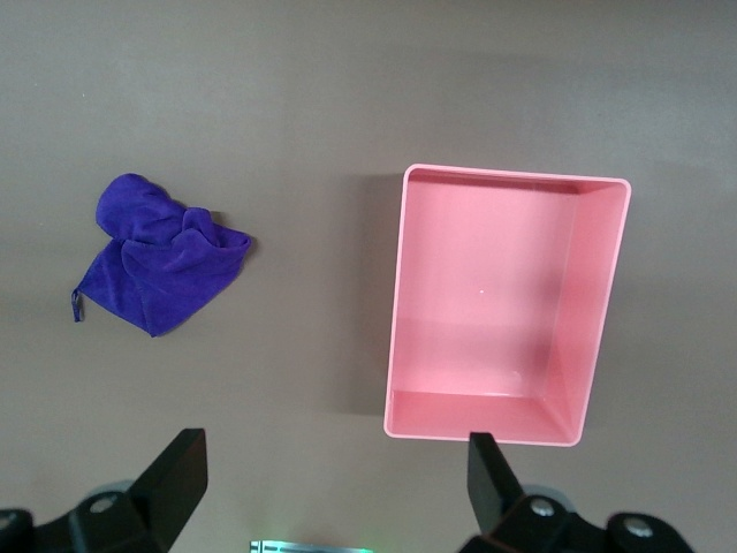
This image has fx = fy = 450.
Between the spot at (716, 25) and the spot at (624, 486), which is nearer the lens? The nearer one is the spot at (716, 25).
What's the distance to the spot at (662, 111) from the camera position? 536mm, roughly.
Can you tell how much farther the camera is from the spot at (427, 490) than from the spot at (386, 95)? The spot at (427, 490) is 134mm farther back.
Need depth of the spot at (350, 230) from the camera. Looks like 573mm.
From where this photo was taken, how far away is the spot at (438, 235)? The depth is 573mm.
